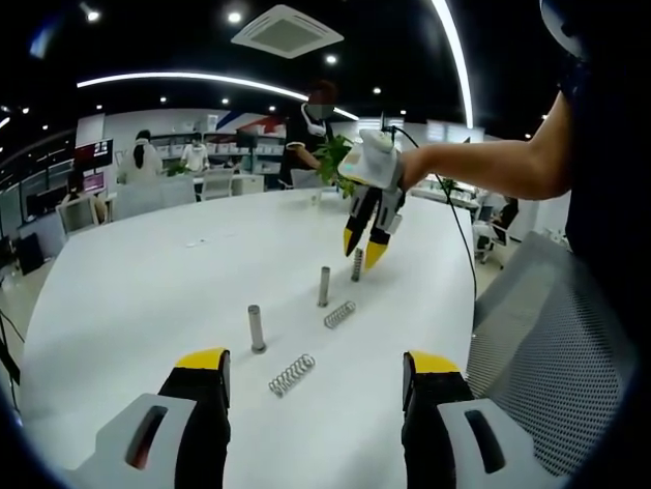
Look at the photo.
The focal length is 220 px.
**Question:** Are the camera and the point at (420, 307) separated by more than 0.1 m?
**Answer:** yes

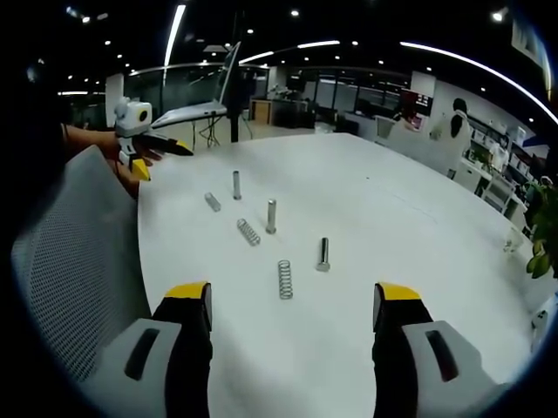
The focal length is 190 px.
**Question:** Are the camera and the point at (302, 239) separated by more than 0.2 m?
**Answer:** yes

